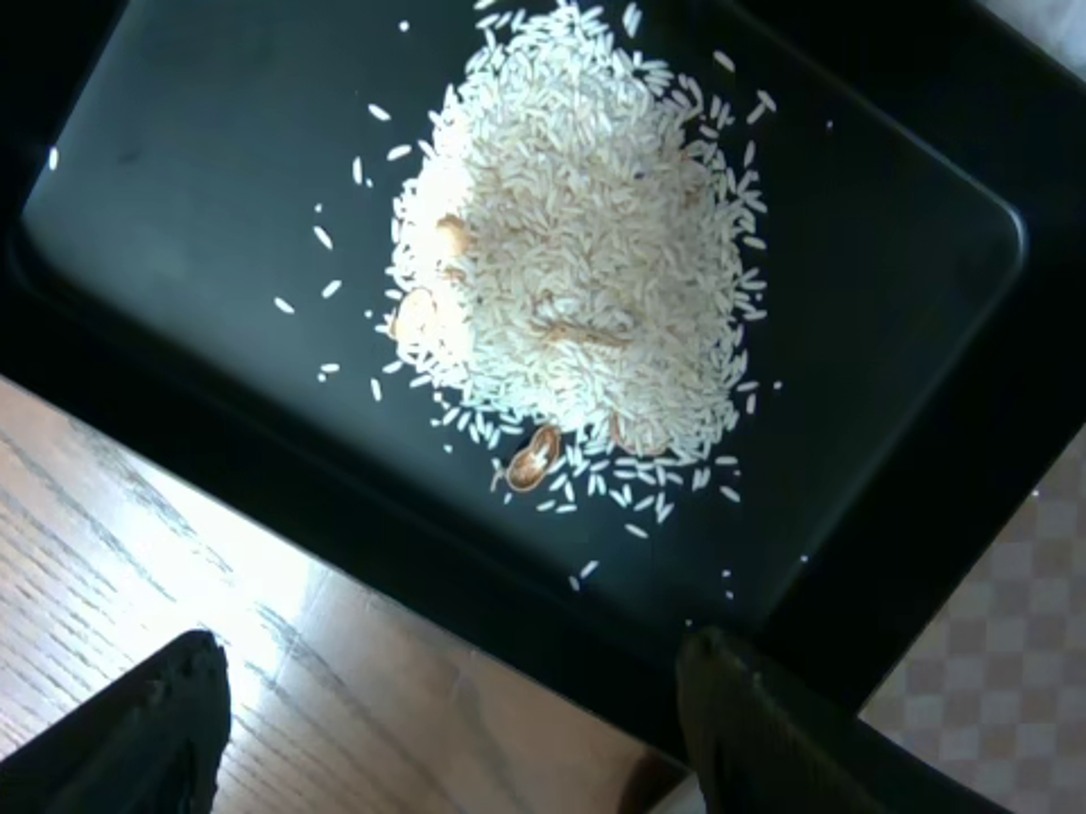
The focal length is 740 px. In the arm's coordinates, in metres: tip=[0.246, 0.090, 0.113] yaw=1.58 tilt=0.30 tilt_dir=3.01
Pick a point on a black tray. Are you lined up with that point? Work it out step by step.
Black tray: at (969, 249)
Spot straight below the gripper: (428, 458)
Gap right in the image ~ 0.153 m
Gap up in the image ~ 0.063 m
Image right, in the arm's axes = (cos(yaw), sin(yaw)) = (cos(1.58), sin(1.58)) = (-0.009, 1.000)
Image up, in the arm's axes = (-sin(yaw), cos(yaw)) = (-1.000, -0.009)
Move = gap right * image right + gap up * image up = 0.153 * (-0.009, 1.000) + 0.063 * (-1.000, -0.009) = (-0.064, 0.152) m
Goal = tip + move = (0.246, 0.090) + (-0.064, 0.152) = (0.182, 0.242) m
Distance to move = sqrt((-0.064)**2 + 0.152**2) = 0.165 m
Lined up (within 0.02 m)? 0.165 >= 0.02, so no
